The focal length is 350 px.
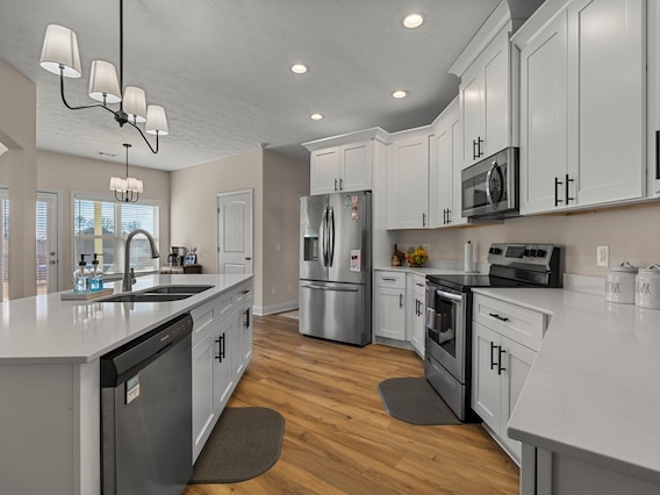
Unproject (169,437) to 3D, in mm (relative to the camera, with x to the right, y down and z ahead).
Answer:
(-657, 776, 1429)

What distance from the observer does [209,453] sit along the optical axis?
1.97m

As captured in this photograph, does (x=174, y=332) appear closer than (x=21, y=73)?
Yes

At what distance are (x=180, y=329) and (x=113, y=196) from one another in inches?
244

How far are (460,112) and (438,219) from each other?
1087 mm

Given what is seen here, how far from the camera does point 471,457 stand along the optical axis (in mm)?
1933

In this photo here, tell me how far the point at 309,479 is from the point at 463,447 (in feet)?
2.98

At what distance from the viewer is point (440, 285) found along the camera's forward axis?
263 centimetres

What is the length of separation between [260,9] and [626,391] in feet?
8.74

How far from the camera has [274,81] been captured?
10.9 ft

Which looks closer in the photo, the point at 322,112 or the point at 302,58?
the point at 302,58

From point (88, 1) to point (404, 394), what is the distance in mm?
3448

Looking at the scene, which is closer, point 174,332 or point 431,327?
point 174,332

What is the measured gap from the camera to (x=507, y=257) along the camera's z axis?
2790mm

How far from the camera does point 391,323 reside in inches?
155

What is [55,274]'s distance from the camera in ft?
19.3

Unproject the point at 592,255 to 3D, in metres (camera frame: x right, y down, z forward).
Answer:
(1.58, 0.05, 2.10)

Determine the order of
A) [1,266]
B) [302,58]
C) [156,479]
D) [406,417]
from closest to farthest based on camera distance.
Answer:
[156,479], [406,417], [302,58], [1,266]

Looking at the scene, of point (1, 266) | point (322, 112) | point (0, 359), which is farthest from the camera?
point (1, 266)

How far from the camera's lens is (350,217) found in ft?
13.4

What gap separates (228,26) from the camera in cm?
247

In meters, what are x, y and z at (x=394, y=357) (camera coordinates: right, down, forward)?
(0.67, 1.14, 3.63)

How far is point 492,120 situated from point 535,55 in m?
0.48
